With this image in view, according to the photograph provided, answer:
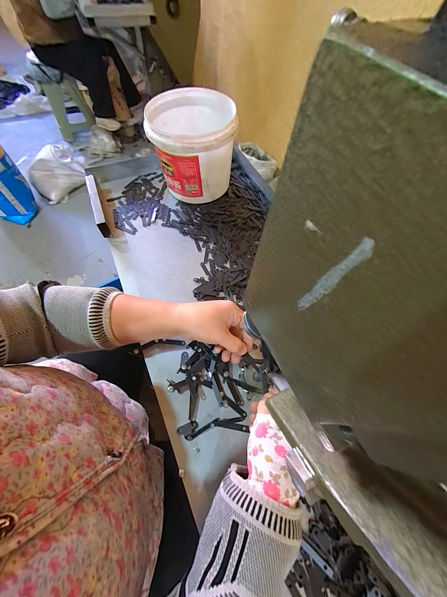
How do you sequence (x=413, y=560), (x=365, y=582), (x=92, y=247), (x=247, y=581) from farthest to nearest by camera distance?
(x=92, y=247) > (x=365, y=582) > (x=247, y=581) > (x=413, y=560)

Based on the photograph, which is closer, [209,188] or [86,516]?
[86,516]

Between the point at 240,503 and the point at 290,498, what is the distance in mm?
48

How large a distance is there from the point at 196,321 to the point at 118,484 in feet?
0.645

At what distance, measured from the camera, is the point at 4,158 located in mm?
1288

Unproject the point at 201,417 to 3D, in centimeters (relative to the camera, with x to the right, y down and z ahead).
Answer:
(-3.3, 17.9, 32.1)

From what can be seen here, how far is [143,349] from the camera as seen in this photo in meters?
0.365

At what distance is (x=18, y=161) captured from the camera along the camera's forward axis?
175.0 cm

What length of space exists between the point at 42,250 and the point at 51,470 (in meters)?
1.798

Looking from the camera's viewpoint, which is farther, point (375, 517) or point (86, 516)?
point (86, 516)

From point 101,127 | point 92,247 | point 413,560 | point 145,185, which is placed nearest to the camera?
point 413,560

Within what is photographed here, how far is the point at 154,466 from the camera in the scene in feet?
1.214

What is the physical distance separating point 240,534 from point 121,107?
8.281ft

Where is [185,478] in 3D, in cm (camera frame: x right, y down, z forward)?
(-5.1, 24.0, 28.6)

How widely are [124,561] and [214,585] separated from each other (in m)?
0.084

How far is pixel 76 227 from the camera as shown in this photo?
150.5 cm

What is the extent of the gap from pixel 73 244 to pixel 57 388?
162.2 cm

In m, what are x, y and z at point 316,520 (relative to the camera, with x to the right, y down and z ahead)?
(0.118, 0.281, 0.271)

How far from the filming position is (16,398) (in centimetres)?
18.8

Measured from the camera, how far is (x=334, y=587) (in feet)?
0.808

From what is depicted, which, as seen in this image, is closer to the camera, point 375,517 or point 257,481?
point 375,517

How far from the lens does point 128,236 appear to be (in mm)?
477

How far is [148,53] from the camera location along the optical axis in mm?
1618
